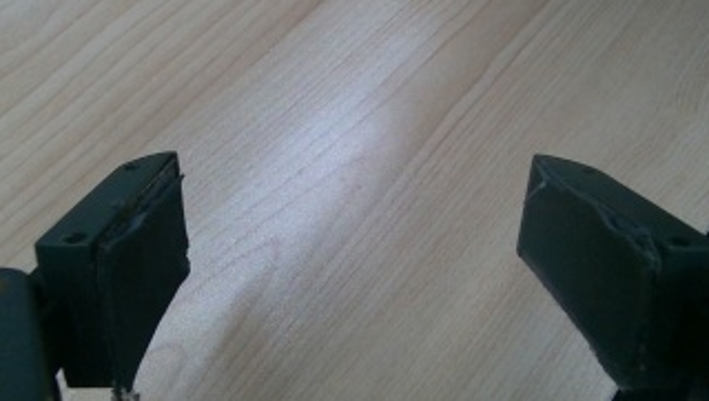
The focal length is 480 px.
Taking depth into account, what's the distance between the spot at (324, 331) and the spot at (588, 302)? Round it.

0.07 meters

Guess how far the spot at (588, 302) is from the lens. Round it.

0.09 meters

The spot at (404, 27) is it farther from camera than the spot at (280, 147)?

yes

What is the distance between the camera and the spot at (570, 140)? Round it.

0.17 meters

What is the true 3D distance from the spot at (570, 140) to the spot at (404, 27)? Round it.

0.07 meters

